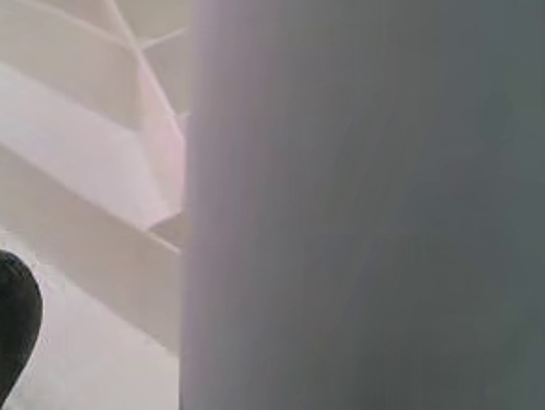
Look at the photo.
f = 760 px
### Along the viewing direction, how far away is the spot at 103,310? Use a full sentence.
The depth at the spot at 103,310 is 5.2 in.

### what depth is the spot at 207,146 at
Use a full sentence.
The distance from the camera to the spot at 207,146 comes out to 2.2 in.

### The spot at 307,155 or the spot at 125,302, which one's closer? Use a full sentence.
Looking at the spot at 125,302 and the spot at 307,155, what sits nearer the lens is the spot at 307,155.

